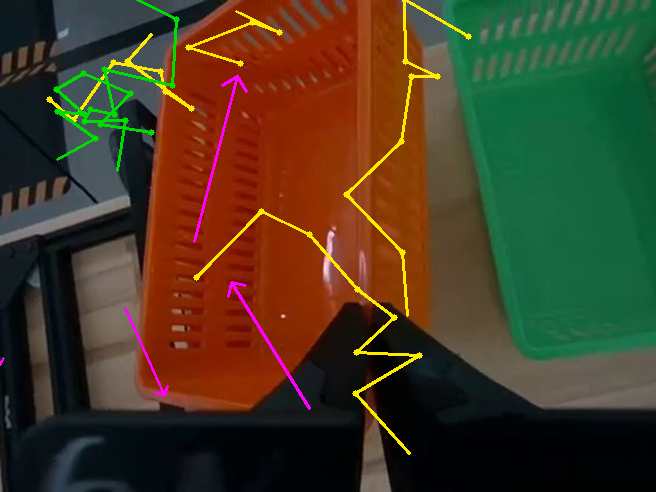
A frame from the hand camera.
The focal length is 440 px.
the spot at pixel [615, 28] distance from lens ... 33.8 cm
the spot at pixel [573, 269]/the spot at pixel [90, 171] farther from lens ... The spot at pixel [90, 171]
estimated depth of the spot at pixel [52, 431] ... 3.4 cm
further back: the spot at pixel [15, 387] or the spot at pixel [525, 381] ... The spot at pixel [15, 387]
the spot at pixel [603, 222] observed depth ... 34.7 cm
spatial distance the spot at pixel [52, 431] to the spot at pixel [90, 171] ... 156.9 cm
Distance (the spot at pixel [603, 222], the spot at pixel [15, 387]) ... 52.3 cm
